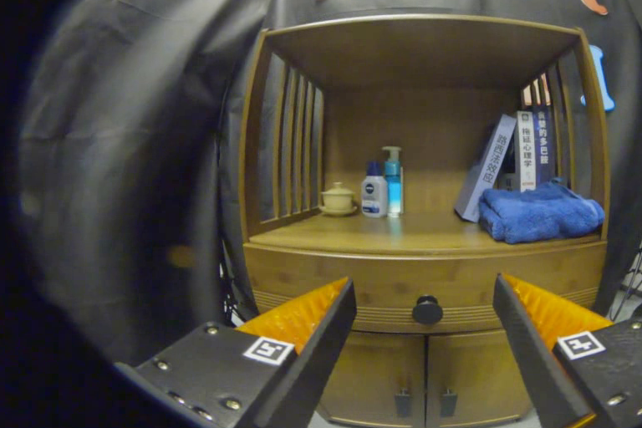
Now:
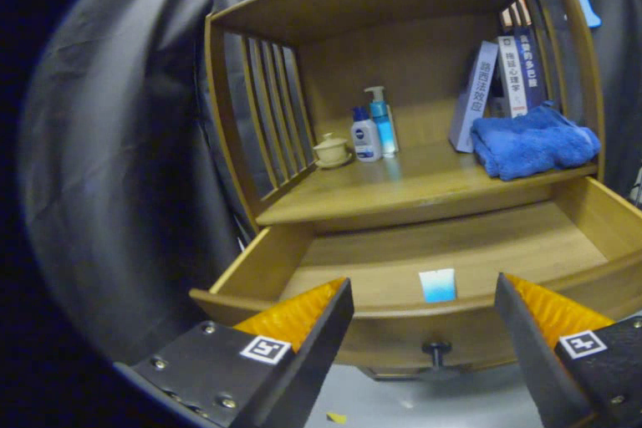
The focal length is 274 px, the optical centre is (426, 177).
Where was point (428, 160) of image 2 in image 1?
[431, 224]
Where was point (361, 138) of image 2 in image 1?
[370, 193]
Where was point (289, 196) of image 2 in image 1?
[288, 228]
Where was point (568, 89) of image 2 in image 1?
[576, 170]
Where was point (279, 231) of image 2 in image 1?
[271, 257]
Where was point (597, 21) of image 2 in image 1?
[611, 104]
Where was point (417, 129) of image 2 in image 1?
[425, 197]
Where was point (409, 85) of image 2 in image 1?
[425, 150]
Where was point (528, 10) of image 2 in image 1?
[549, 88]
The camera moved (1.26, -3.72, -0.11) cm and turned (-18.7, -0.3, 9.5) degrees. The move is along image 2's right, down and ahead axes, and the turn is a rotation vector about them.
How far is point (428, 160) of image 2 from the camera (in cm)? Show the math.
In image 1: (431, 224)
Lens distortion: too large to triangulate
Depth by eye ≈ 53.5 cm
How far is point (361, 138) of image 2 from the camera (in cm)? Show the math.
In image 1: (370, 193)
Lens distortion: too large to triangulate
Depth by eye ≈ 58.9 cm
